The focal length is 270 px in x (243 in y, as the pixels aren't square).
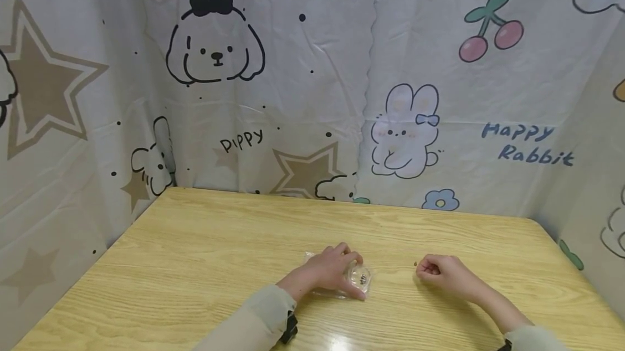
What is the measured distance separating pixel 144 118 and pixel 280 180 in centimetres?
36.8

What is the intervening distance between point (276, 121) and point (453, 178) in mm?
465

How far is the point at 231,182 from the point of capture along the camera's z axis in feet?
2.519

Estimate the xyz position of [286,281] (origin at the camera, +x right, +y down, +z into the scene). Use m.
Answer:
(-0.041, 0.185, 0.427)

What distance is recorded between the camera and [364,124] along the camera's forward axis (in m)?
0.627

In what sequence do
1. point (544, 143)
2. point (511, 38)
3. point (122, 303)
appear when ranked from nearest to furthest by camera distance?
point (122, 303) → point (511, 38) → point (544, 143)

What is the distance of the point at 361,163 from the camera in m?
0.681

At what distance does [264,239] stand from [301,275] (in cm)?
19.7

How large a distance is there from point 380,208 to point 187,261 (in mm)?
482

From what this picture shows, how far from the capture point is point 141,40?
0.582 metres

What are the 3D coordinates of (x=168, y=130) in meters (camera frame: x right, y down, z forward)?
(-0.378, -0.132, 0.709)

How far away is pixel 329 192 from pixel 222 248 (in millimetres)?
310

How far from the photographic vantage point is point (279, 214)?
686 millimetres

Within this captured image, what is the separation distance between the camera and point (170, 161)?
0.761m

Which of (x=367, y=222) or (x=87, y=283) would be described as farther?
(x=367, y=222)

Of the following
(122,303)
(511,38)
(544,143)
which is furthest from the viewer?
(544,143)

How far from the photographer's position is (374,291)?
0.520 m

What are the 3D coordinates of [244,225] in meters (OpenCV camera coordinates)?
(-0.163, 0.132, 0.649)

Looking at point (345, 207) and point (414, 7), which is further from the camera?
point (345, 207)

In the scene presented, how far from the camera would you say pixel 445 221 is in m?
0.700

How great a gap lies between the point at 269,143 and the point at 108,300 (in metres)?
0.460

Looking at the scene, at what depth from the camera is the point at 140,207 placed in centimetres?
66.9

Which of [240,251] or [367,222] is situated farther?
[367,222]
